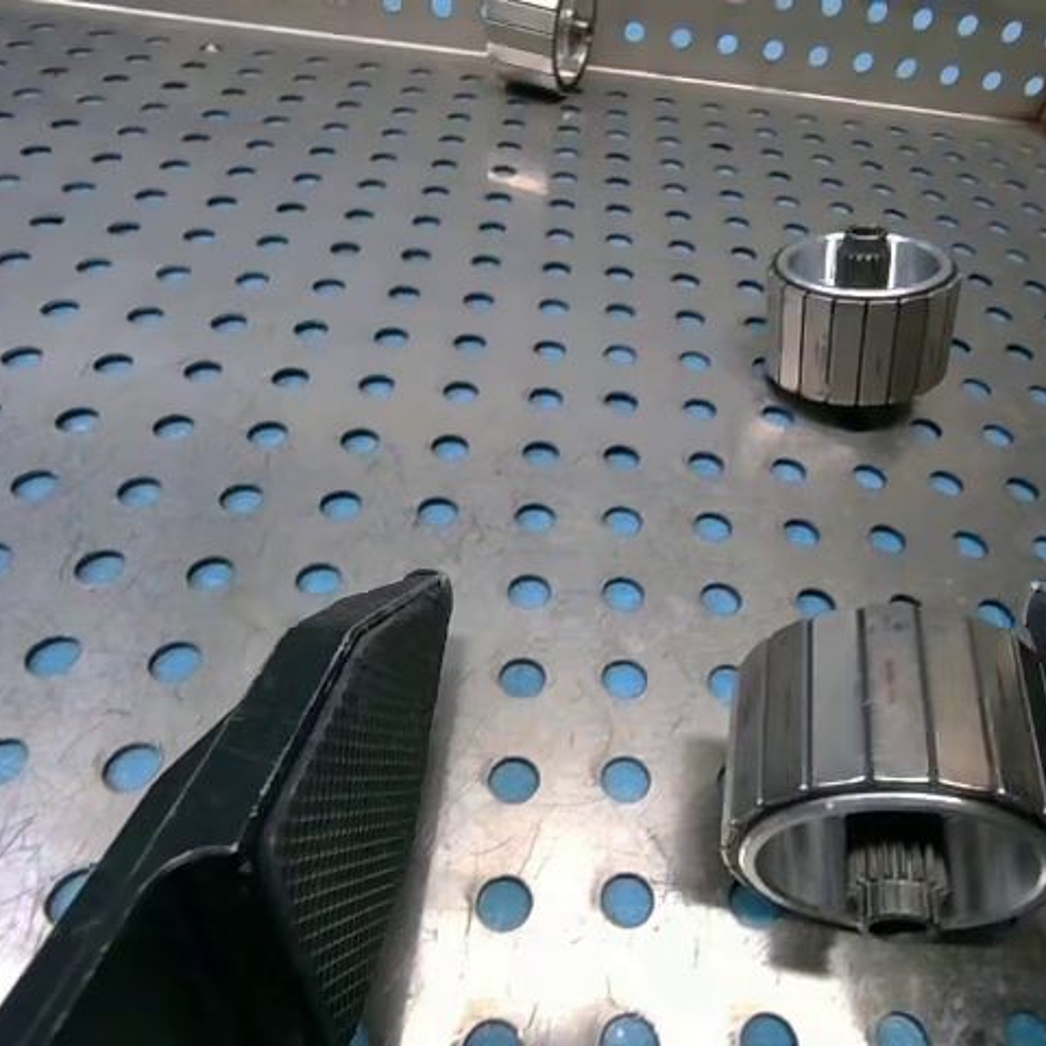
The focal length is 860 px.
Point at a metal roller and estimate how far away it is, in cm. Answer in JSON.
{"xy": [896, 785], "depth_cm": 7.8}
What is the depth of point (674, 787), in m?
0.105
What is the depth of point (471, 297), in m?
0.172
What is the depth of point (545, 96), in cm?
24.3
